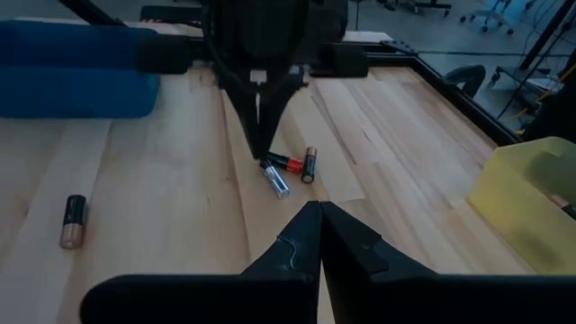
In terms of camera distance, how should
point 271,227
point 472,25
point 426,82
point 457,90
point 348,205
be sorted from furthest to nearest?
point 472,25
point 426,82
point 457,90
point 348,205
point 271,227

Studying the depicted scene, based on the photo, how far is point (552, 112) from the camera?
1299 millimetres

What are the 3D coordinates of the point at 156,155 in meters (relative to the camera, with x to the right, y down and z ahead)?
(-0.149, -0.010, 0.322)

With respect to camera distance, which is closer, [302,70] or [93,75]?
[302,70]

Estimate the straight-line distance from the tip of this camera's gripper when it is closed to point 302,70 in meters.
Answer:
0.16

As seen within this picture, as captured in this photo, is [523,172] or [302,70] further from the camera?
[523,172]

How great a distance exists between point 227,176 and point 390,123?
10.07 inches

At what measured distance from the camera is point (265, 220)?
281 millimetres

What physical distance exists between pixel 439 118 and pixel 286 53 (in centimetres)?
35.7

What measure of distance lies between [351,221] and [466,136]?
1.417ft

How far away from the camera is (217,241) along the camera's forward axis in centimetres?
25.8

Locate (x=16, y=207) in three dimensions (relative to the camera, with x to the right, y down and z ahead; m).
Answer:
(-0.241, 0.038, 0.254)

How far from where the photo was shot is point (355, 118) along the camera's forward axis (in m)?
0.43

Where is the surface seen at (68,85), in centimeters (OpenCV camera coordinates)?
(-24.2, -8.5, 31.4)

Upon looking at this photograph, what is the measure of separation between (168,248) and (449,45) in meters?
3.85

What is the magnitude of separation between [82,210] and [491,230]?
0.40 metres

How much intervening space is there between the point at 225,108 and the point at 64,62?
0.23m

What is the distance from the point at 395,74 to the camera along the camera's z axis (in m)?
0.56

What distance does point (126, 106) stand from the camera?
1.137 ft

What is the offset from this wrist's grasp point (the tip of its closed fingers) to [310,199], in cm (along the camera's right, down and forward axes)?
(1.0, 1.9, 19.8)

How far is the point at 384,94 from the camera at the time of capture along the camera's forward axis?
1.627 feet

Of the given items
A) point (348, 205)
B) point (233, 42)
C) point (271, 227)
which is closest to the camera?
point (233, 42)

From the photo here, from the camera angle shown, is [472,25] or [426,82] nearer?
[426,82]

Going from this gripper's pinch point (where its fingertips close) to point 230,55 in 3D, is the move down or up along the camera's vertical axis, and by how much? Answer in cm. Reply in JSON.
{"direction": "up", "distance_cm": 10.1}

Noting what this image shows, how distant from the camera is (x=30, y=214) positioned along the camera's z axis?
0.824 ft

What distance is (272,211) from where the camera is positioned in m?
0.29

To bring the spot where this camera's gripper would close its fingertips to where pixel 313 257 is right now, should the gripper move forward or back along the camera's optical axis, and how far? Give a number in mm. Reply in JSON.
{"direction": "back", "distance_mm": 45}
